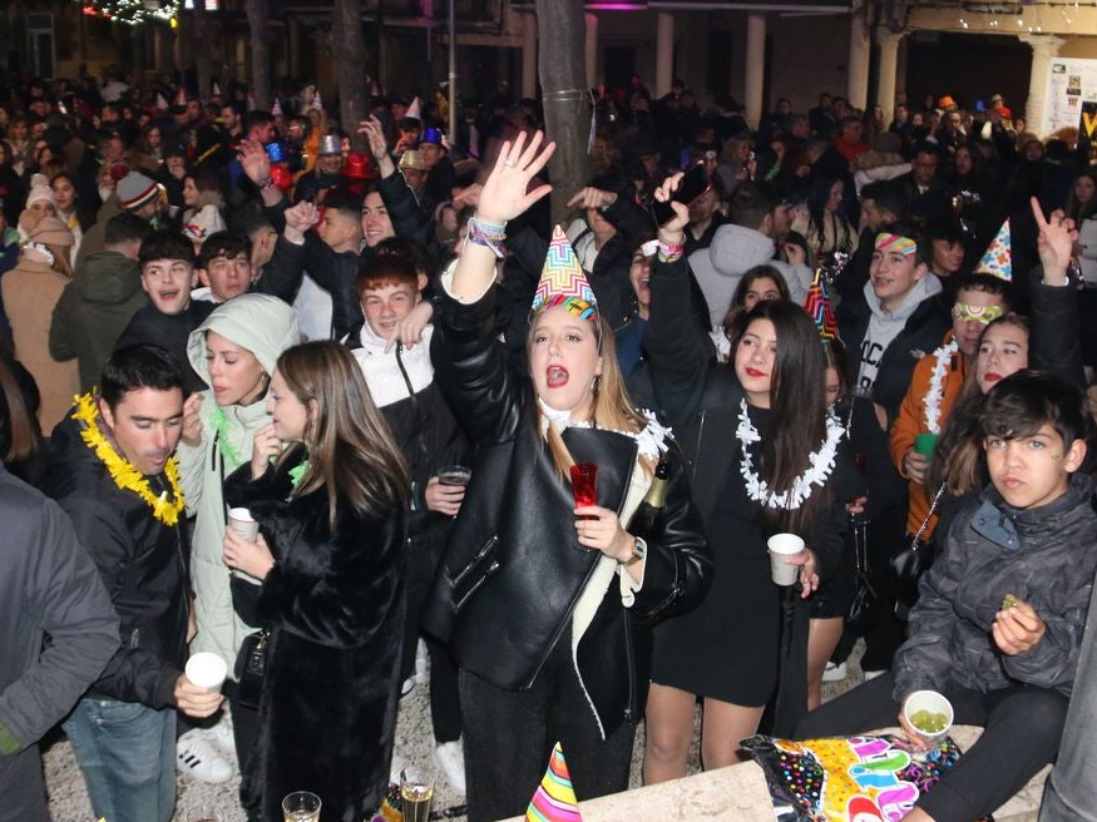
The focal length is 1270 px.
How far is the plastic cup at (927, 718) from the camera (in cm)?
297.9
